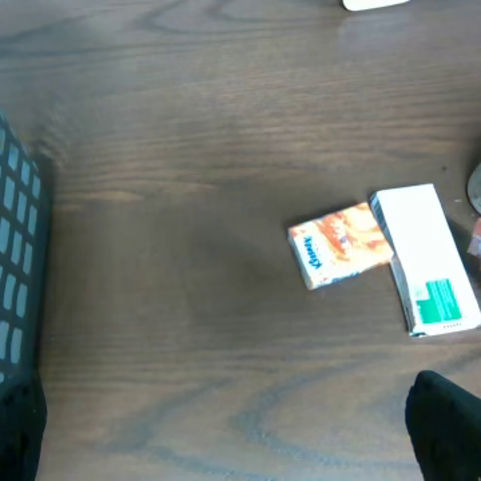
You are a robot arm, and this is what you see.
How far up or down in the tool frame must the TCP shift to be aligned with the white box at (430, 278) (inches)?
It's 4.2 inches down in the gripper's frame.

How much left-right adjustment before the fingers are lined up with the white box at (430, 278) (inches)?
Maybe 6.5 inches to the right.

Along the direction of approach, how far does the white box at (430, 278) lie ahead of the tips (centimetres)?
22.7 centimetres or so.

